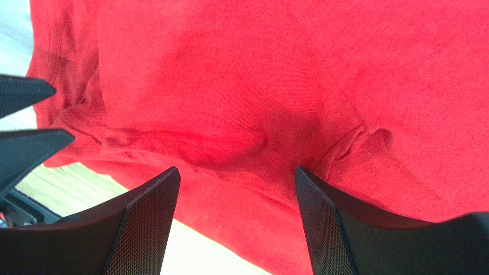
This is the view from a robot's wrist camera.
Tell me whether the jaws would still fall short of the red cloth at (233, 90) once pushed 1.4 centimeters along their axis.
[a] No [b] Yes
[b]
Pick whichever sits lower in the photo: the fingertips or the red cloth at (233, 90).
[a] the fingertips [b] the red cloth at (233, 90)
[a]
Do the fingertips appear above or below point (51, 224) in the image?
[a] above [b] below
[a]
